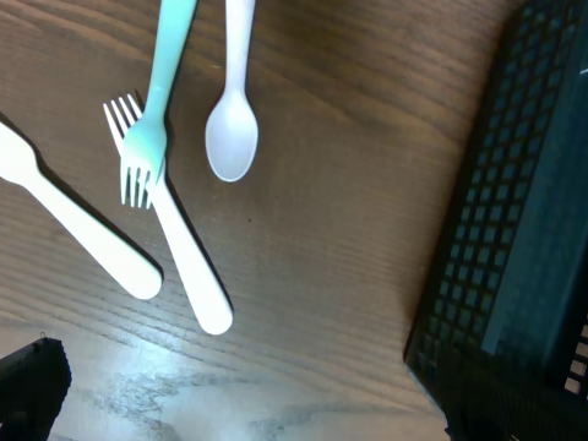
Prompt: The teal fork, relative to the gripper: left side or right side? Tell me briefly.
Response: Left for the teal fork.

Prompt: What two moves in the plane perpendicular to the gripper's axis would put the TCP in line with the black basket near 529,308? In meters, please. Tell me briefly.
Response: Move 0.198 m right and 0.104 m down.

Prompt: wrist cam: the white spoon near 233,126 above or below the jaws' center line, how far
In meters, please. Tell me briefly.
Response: Roughly 0.015 m up.

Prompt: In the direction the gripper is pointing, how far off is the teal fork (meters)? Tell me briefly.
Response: Close to 0.160 m.

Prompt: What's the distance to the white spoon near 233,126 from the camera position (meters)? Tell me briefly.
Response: Around 0.251 m.

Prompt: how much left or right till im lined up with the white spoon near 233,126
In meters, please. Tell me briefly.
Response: For the white spoon near 233,126: 0.009 m left.

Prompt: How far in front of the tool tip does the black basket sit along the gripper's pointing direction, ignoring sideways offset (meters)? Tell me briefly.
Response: About 0.151 m along the axis.

